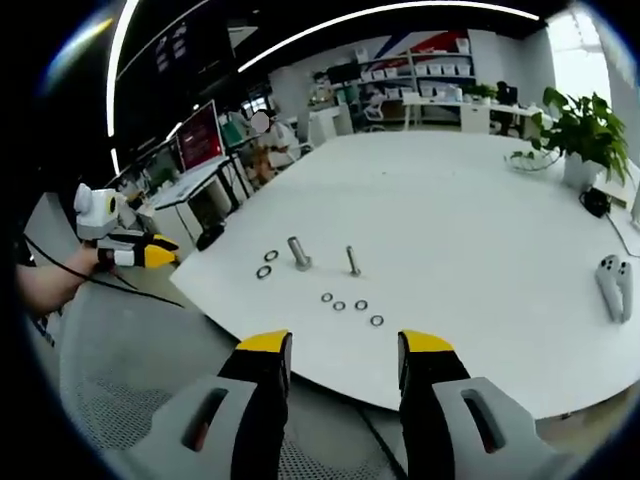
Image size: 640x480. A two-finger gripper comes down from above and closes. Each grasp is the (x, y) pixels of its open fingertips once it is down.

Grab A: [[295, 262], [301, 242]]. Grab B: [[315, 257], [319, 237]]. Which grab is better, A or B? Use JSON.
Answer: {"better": "A", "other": "misses"}

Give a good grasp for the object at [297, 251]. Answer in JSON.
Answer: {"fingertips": [[286, 256], [310, 247]]}

